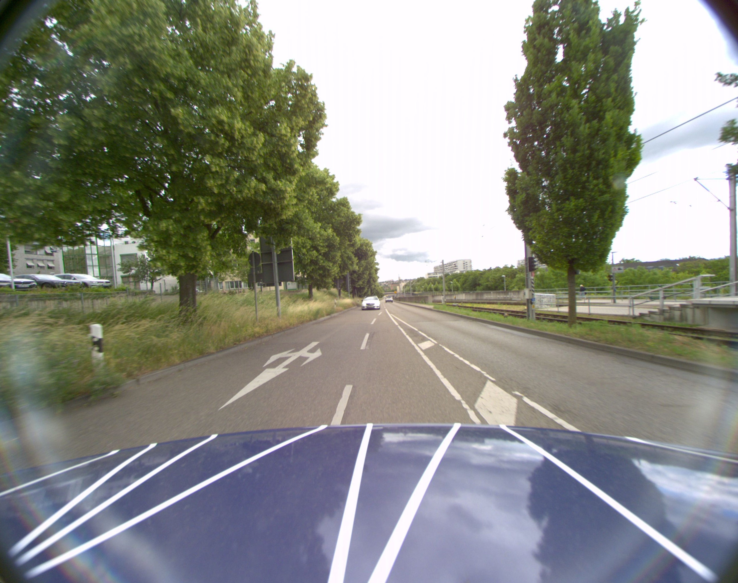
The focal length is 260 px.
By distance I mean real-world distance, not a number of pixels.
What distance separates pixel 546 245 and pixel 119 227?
1236cm

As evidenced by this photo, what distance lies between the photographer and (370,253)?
3468cm

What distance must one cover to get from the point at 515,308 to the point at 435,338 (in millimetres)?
18998

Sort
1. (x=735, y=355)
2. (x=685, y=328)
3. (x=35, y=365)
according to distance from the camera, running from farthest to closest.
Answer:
(x=685, y=328), (x=735, y=355), (x=35, y=365)

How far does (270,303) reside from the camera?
17.8 metres

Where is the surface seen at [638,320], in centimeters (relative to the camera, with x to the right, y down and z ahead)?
(1247, 123, 1207)

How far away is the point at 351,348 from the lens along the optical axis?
797 centimetres

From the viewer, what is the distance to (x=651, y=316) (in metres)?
11.8

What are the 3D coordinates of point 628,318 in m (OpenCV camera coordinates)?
(12.55, 1.15, 12.62)

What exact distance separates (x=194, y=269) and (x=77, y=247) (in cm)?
239

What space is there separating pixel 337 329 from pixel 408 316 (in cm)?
726

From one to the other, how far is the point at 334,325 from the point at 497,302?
28.4m

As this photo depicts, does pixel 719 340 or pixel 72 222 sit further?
pixel 719 340

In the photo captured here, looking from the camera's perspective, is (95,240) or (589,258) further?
(589,258)

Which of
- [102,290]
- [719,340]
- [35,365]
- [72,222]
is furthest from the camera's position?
[102,290]

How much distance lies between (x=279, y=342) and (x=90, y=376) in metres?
5.38

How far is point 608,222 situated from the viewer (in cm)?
789

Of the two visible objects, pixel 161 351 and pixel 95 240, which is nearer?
pixel 161 351

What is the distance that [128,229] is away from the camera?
6.37 meters

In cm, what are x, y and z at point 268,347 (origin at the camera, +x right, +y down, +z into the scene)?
(-336, 175, 849)

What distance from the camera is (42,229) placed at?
211 inches

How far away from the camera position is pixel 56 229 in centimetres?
529

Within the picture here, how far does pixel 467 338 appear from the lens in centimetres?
910
